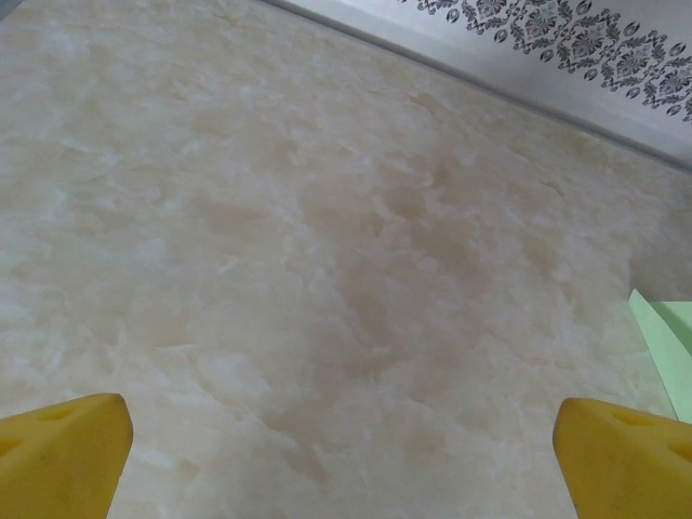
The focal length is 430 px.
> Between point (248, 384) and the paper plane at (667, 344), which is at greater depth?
paper plane at (667, 344)
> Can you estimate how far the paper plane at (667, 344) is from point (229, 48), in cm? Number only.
45.9
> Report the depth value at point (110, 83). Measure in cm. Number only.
33.5
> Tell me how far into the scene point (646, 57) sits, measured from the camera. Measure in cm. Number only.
46.8
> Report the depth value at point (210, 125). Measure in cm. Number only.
34.3
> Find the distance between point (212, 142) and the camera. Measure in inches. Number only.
13.2
